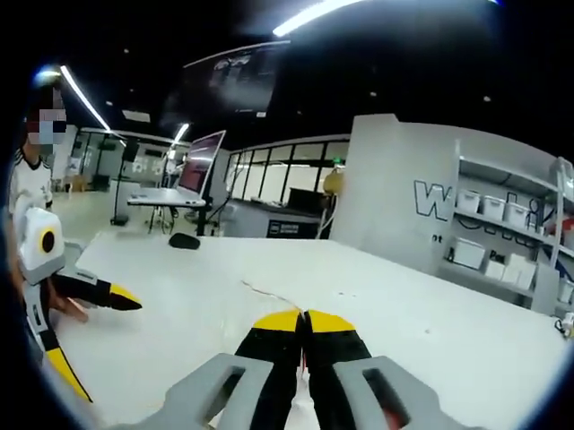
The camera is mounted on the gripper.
> Say the depth of pixel (x=386, y=176).
96.3 inches
> Using depth, how far is pixel (x=386, y=176) from pixel (x=395, y=337)?
101.9 inches
> Which object, pixel (x=268, y=177) or pixel (x=411, y=182), has more distance to the camera?
Pixel (x=268, y=177)
> If you measured from the camera, would pixel (x=305, y=278) or pixel (x=420, y=335) be closer?
Pixel (x=420, y=335)
> Find the depth of pixel (x=395, y=337).
10.5 inches
